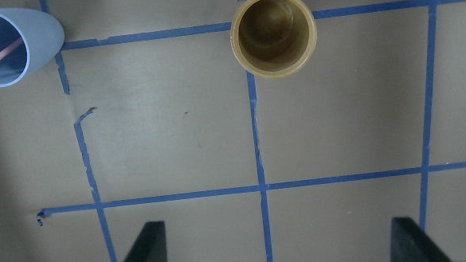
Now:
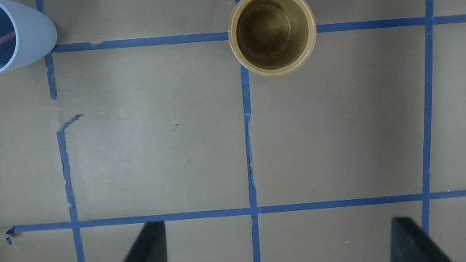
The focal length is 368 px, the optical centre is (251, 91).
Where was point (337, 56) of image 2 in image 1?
[339, 41]
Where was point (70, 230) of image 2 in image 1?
[94, 210]
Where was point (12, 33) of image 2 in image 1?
[20, 41]
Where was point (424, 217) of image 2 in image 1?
[422, 189]
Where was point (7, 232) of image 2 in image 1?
[38, 215]
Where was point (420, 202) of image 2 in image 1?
[419, 175]
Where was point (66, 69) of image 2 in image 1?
[76, 65]
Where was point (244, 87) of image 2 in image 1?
[249, 75]
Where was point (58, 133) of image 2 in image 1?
[75, 125]
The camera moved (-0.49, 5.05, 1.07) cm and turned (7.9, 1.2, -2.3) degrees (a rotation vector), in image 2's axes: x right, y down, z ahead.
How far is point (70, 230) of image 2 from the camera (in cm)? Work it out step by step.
Same point in image 1: (94, 210)
Lens distortion: small
With the camera's turn undone = (94, 210) rotated by (-7.9, -1.2, 2.3) degrees = (70, 263)
Parallax in y = 263 − 230 = 33 px
Pixels from centre = 263 − 91 = 172 px
Depth = (focal length × move down − pixels from centre × move ahead) / parallax = (368 × 5.05 − 172 × 1.07) / 33 = (1858.4 − 184.04) / 33 = 1674.36 / 33 = 50.7 cm
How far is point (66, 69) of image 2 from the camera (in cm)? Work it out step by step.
Same point in image 1: (76, 65)
Lens distortion: small
With the camera's turn undone = (76, 65) rotated by (-7.9, -1.2, 2.3) degrees = (67, 109)
Parallax in y = 109 − 69 = 40 px
Pixels from centre = 109 − 91 = 18 px
Depth = (focal length × move down − pixels from centre × move ahead) / parallax = (368 × 5.05 − 18 × 1.07) / 40 = (1858.4 − 19.26) / 40 = 1839.14 / 40 = 46.0 cm
